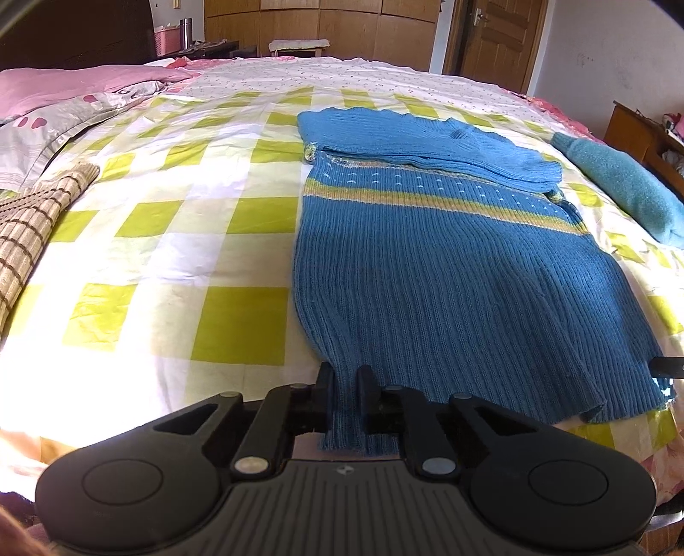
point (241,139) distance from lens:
330 millimeters
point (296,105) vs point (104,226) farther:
point (296,105)
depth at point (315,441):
135 millimeters
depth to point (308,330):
178 millimeters
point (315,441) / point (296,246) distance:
144 millimeters
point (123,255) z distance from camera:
213 millimeters
